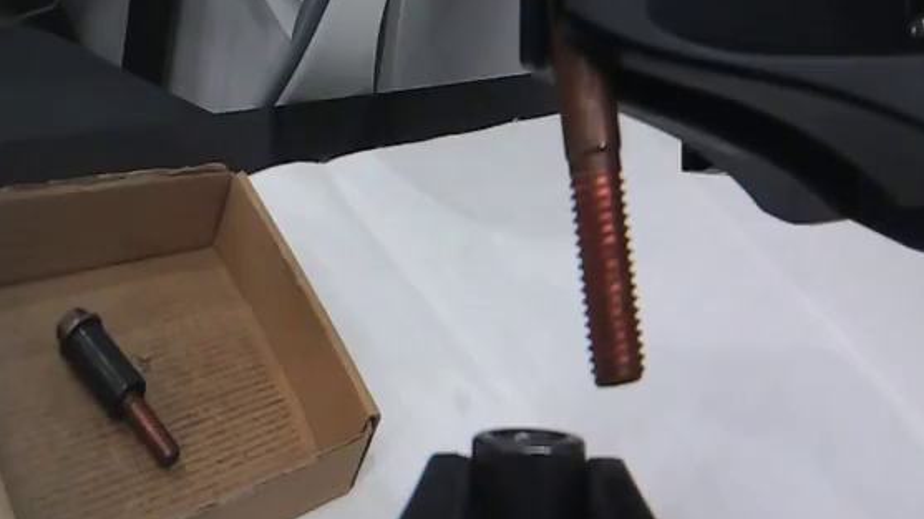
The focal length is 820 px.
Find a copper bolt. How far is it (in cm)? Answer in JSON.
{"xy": [603, 271], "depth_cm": 12.4}
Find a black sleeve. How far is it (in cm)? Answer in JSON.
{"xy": [530, 446], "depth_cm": 10.4}
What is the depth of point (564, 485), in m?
0.103
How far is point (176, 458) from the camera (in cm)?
34.1
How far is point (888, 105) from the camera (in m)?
0.125
